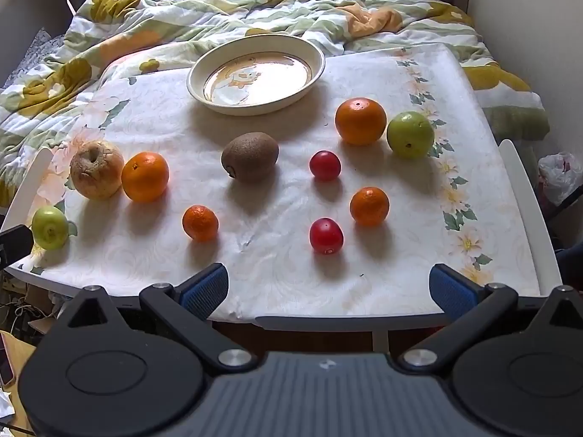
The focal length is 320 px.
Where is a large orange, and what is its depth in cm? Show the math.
Location: (360, 117)
Endpoints: (335, 121), (386, 121)
Span in pixels = 386 - 335 = 51 px
True span ≈ 5.6 cm
Depth = focal length × true span / span in pixels = 320 × 5.6 / 51 = 35.1 cm
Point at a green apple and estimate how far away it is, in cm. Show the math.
Location: (410, 134)
Endpoints: (410, 111), (410, 158)
Span in pixels = 158 - 111 = 47 px
True span ≈ 5.1 cm
Depth = focal length × true span / span in pixels = 320 × 5.1 / 47 = 34.7 cm
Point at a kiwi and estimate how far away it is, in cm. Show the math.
Location: (250, 157)
Endpoints: (230, 176), (270, 137)
Span in pixels = √((270 - 230)² + (176 - 137)²) = 56 px
True span ≈ 5.7 cm
Depth = focal length × true span / span in pixels = 320 × 5.7 / 56 = 32.6 cm
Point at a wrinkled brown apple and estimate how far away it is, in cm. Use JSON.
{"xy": [97, 163], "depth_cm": 28.1}
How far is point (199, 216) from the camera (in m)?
0.27
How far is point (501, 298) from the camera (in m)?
0.07
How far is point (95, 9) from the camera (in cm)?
83.5
